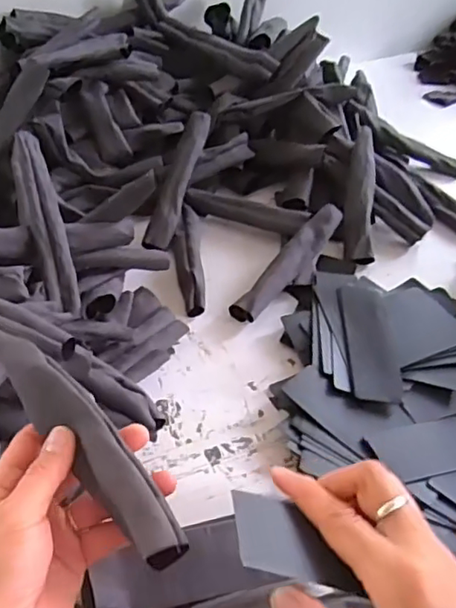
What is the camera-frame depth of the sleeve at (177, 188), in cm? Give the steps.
Opposite edges: (202, 112), (154, 248)
Physical size parallel to the image plane ≈ 18.1 cm
Apparent size = √((202 - 154)² + (248 - 112)²) = 144 px
Focal length ≈ 570 px
Distance from the camera = focal length × physical size / apparent size = 570 × 18.1 / 144 = 71.6 cm
